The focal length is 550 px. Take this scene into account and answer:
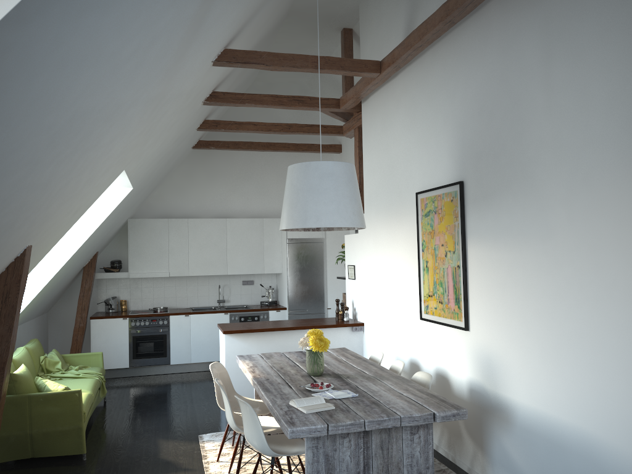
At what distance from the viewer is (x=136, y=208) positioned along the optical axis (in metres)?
8.44

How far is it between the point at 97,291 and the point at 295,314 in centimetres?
316

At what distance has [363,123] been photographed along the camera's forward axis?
256 inches

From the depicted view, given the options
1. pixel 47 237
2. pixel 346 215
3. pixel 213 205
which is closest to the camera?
pixel 346 215

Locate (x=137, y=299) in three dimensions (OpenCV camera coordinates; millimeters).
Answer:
(-2872, 1000, 8827)

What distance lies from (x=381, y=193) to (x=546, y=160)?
271 centimetres

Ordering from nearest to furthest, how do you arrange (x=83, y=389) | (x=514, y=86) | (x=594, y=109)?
(x=594, y=109), (x=514, y=86), (x=83, y=389)

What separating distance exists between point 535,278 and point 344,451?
1626 mm

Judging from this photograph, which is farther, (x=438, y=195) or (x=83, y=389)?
(x=83, y=389)

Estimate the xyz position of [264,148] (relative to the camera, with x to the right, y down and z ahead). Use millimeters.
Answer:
(-850, -1460, 9023)

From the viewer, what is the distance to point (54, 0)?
1.81 m

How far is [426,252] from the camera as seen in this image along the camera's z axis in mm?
4926

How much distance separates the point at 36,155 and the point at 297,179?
191 centimetres

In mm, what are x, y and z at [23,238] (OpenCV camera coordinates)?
(-2024, 11, 3791)

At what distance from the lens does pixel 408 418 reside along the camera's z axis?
3.26 meters

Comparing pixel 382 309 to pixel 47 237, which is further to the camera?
pixel 382 309

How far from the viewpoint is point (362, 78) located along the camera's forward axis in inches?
229

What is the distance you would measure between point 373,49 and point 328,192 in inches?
110

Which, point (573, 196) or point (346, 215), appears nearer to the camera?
point (573, 196)

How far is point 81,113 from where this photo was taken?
9.50 ft

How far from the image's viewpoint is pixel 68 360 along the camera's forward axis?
6646 mm

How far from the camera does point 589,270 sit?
10.1 ft

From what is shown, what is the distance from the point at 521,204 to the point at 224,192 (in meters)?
6.36
